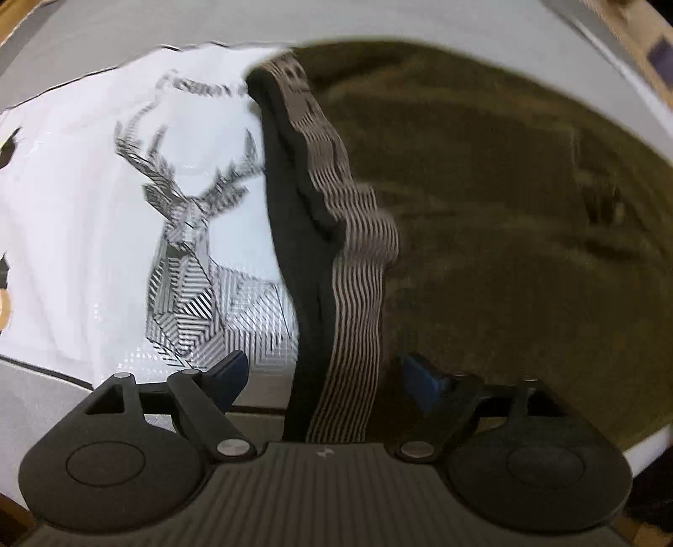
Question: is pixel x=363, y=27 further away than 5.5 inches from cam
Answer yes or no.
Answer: yes

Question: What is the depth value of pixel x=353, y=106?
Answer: about 8.7 inches

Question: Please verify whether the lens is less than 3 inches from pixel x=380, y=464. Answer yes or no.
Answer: yes

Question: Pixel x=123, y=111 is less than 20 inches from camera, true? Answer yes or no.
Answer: yes

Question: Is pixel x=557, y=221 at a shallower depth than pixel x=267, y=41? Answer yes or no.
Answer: yes

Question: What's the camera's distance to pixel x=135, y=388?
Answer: about 3.1 inches

